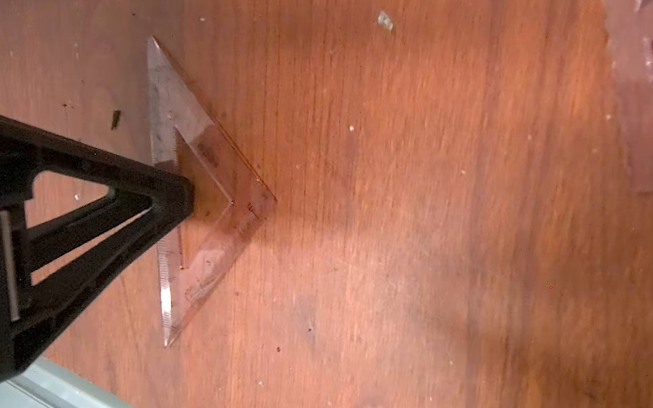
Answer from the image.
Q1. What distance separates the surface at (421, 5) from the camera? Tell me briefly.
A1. About 12.7 centimetres.

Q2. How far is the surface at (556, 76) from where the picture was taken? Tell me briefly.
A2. Roughly 10.9 centimetres.

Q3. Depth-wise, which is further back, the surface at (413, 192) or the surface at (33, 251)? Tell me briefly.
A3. The surface at (33, 251) sits farther back.

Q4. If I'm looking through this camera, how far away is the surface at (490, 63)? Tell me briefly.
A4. Somewhere near 11.7 centimetres.

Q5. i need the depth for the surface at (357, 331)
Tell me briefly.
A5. Maybe 14.6 centimetres.

